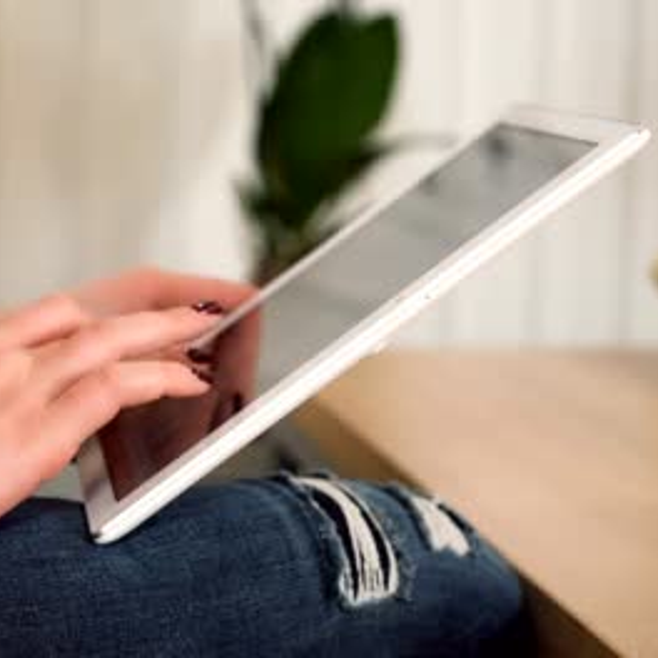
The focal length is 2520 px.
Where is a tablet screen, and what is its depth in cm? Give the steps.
Pixel: (342, 290)
Edge pixels: (108, 469), (557, 135)
Span in pixels = √((557 - 108)² + (469 - 135)²) = 560 px
Real span ≈ 21.7 cm
Depth = focal length · real span / span in pixels = 2520 · 21.7 / 560 = 97.7 cm
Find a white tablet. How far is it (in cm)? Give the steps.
Pixel: (352, 300)
Edge pixels: (88, 504), (606, 120)
Span in pixels = √((606 - 88)² + (504 - 120)²) = 645 px
Real span ≈ 23.8 cm
Depth = focal length · real span / span in pixels = 2520 · 23.8 / 645 = 93.0 cm
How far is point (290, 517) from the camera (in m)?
0.86
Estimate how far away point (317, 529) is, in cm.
85.8
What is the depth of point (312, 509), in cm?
86.8
